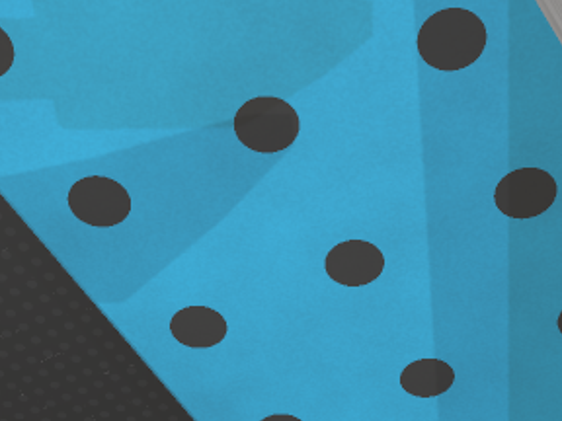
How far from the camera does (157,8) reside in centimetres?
14.8

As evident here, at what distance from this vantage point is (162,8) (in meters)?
0.148

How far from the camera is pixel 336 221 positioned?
174 mm

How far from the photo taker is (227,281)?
0.183 meters

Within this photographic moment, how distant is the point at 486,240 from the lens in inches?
6.93

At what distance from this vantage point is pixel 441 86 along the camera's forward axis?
15.6cm

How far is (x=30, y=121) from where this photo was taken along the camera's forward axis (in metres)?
0.162
